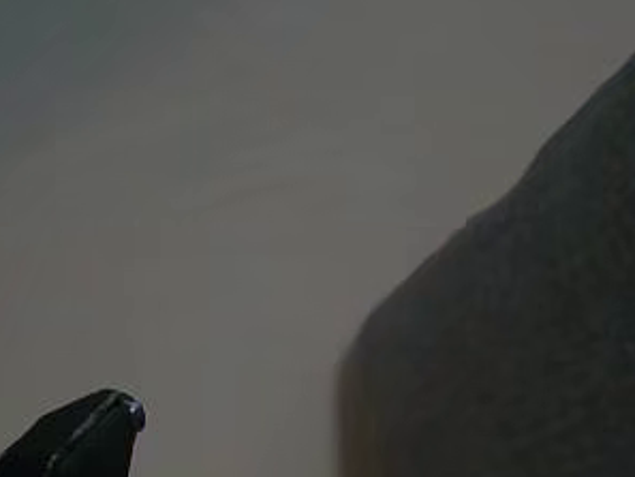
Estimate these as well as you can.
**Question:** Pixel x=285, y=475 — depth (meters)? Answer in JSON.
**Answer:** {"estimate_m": 0.385}

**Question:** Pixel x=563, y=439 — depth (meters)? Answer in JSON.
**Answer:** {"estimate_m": 0.203}

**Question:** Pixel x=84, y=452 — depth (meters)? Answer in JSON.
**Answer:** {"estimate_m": 0.093}

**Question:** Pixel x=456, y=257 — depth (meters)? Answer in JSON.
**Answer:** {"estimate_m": 0.287}

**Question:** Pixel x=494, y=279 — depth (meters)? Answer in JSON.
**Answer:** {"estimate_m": 0.250}

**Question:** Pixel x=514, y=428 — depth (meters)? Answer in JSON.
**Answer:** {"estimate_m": 0.223}

